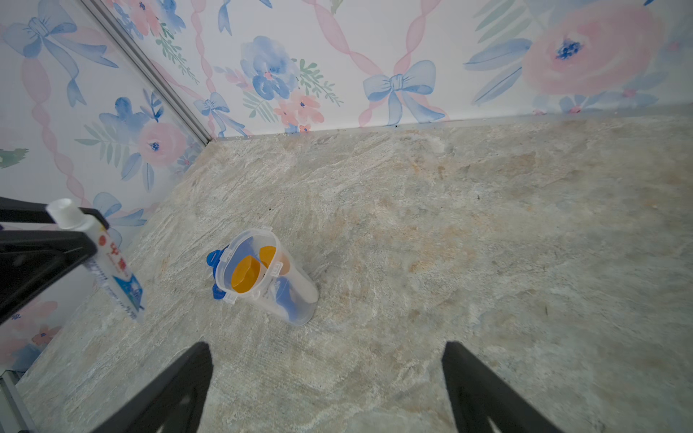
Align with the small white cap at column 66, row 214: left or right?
left

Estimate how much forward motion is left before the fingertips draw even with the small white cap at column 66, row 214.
0.060 metres

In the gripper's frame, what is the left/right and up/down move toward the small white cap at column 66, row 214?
0.152 metres to the left; 0.027 metres up

